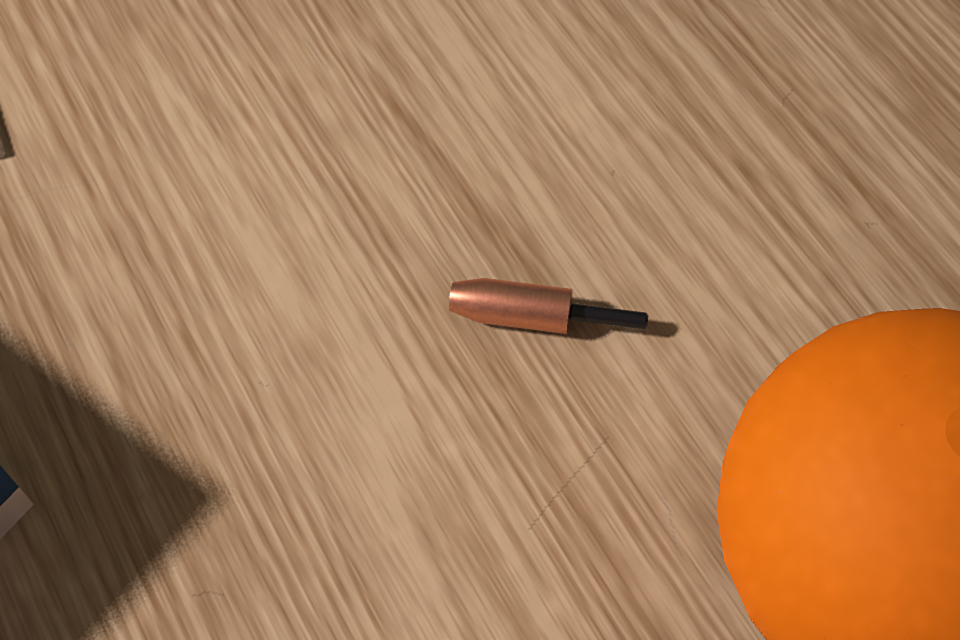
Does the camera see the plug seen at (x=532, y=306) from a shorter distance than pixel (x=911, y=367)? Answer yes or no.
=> No.
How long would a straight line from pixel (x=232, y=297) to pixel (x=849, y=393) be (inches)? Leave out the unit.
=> 6.0
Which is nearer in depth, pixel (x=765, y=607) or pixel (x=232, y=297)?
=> pixel (x=765, y=607)
